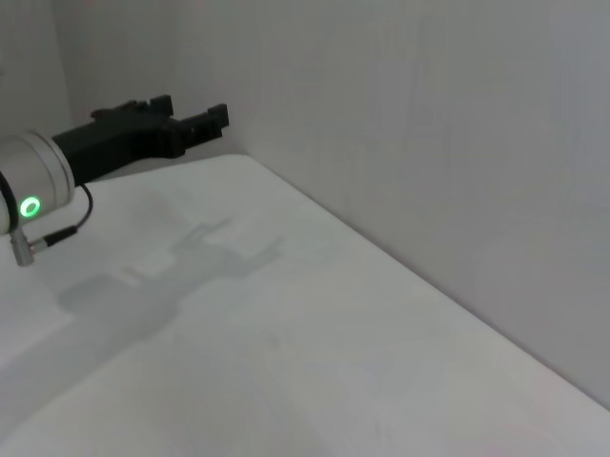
How much more depth does pixel <111, 299> have than pixel <501, 149> (cm)?
6.7

How much more depth does pixel <149, 68> have than pixel <305, 112> (cm)?
29.6

How much more depth does pixel <342, 111> have than pixel <574, 156> (cm)?
18.4

i need the depth for pixel <179, 25>
Measure in cm.
78.6

Tell me the distance between pixel <342, 111> and pixel <111, 299>. Measure in cm.
28.1

